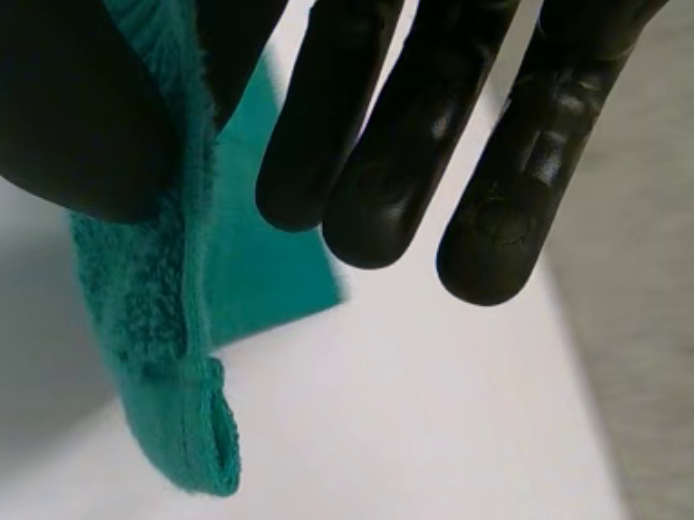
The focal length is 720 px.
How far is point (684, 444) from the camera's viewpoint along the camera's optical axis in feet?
2.324

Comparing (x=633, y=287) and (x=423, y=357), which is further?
(x=633, y=287)

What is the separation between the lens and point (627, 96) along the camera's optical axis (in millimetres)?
692

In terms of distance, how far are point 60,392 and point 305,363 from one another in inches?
6.55

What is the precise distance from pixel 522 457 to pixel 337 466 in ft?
0.788

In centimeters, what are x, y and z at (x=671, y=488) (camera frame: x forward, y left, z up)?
(72.1, -31.3, -22.2)

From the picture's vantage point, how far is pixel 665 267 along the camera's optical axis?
2.280 feet

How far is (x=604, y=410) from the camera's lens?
74.6cm

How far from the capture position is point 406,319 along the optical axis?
1.761 ft

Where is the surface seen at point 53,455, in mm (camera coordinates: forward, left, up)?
(287, 124, -83)

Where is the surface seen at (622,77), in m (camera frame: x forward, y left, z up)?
(0.691, -0.251, 0.168)

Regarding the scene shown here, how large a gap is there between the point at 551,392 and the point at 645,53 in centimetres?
31.8

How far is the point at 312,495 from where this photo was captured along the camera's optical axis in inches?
15.75

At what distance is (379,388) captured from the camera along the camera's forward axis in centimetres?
48.1

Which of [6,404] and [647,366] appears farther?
[647,366]

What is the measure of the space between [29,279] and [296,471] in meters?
0.183

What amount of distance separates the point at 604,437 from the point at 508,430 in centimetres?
19.9

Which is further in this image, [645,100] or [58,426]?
[645,100]

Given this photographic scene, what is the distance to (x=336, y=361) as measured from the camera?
1.497 ft

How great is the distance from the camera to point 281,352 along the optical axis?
1.372 feet

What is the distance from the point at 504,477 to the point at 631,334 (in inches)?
9.15

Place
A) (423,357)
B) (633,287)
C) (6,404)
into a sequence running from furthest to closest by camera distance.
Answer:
1. (633,287)
2. (423,357)
3. (6,404)

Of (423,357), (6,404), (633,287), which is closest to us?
(6,404)
